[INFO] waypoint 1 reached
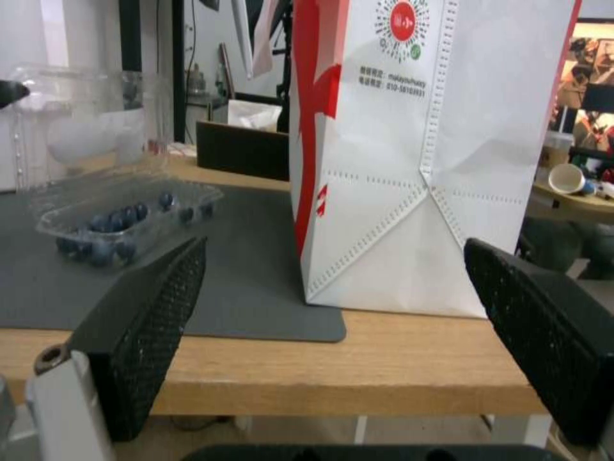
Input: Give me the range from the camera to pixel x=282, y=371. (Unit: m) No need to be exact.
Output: Estimated at 0.22 m.
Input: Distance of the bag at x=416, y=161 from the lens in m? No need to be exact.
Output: The camera is 0.26 m from the bag at x=416, y=161.
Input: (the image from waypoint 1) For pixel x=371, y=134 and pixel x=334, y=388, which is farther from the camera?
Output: Pixel x=371, y=134, I'd say.
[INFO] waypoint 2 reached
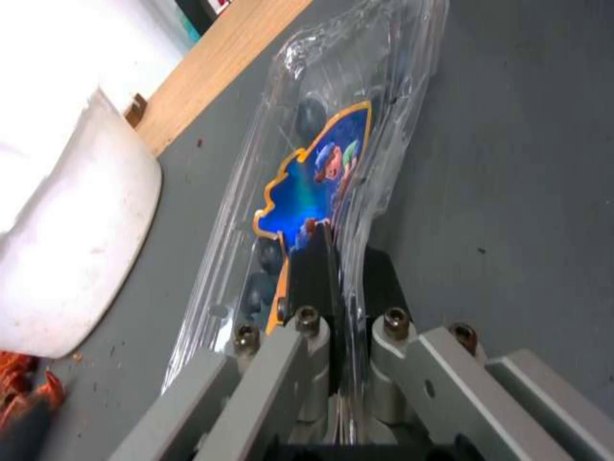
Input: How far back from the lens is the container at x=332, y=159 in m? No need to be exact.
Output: Somewhere near 0.16 m.
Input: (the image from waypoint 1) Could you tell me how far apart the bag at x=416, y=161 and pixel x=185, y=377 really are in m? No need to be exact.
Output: Just about 0.22 m.
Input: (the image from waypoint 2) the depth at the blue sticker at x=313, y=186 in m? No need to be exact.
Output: Close to 0.16 m.
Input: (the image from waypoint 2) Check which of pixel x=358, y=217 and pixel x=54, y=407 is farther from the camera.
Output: Pixel x=54, y=407 is further away.
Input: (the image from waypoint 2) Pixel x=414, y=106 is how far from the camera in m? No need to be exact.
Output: The depth is 0.16 m.
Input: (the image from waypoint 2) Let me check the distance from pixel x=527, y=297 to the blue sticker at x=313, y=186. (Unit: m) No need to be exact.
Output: My estimate is 0.09 m.
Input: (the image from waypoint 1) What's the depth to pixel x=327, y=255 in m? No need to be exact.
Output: About 0.28 m.
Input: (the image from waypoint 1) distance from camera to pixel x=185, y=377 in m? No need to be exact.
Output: The camera is 0.20 m from pixel x=185, y=377.
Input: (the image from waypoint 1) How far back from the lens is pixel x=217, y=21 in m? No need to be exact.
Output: Its depth is about 2.43 m.
